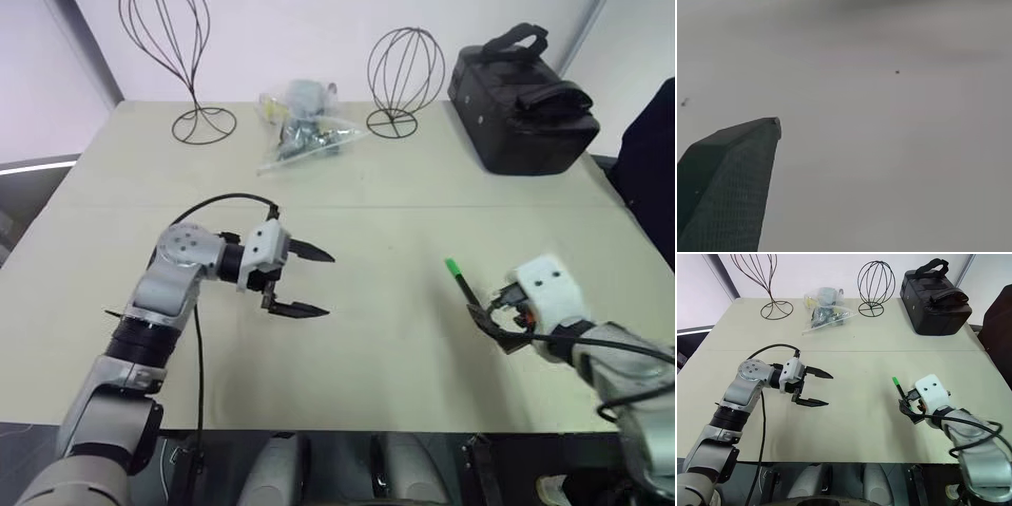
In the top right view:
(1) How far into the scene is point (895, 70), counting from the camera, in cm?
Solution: ~23.0 cm
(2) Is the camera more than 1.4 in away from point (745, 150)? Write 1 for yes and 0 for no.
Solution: 1
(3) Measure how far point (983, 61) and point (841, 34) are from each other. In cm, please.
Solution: ~8.5 cm
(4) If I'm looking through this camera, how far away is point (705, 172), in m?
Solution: ~0.072 m
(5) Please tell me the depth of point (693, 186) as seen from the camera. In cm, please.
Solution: ~7.0 cm
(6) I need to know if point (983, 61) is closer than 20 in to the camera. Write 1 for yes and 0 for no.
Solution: 1
